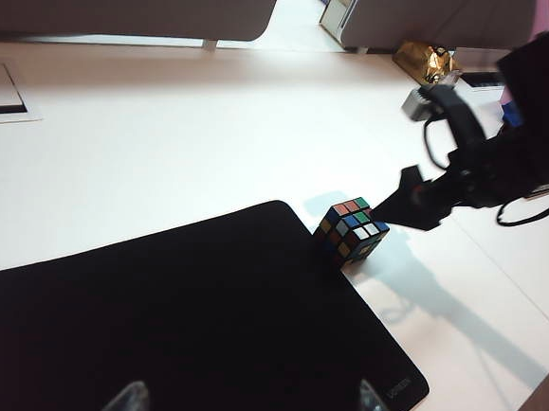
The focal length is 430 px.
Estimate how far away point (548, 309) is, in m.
0.641
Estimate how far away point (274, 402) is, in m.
0.385
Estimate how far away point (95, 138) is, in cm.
51.1
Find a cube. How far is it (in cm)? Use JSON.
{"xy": [346, 234], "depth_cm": 50.0}
